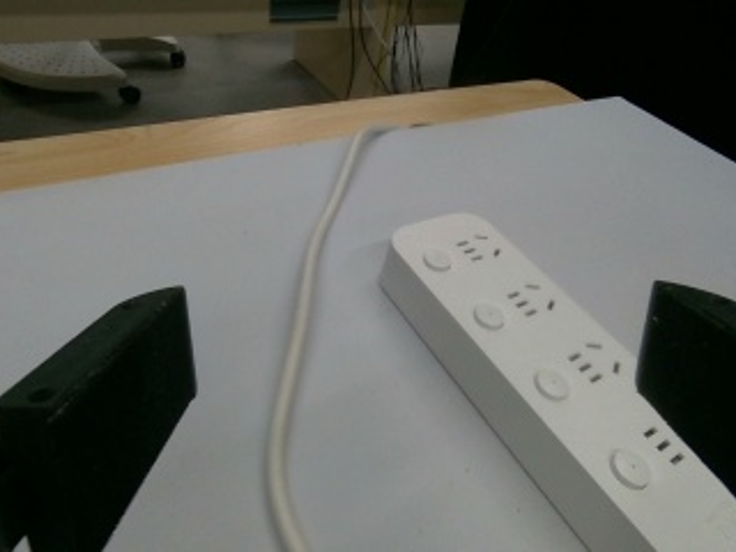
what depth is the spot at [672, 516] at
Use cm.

Depth: 17.7 cm.

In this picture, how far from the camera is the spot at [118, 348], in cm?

That's 7.3 cm.

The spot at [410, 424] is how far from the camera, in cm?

Approximately 22.2 cm.

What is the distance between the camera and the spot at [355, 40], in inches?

Somewhere near 57.2 in.

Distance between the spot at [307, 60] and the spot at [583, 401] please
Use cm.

Roughly 190.4 cm in a straight line.

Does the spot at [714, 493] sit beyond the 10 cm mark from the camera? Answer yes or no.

yes

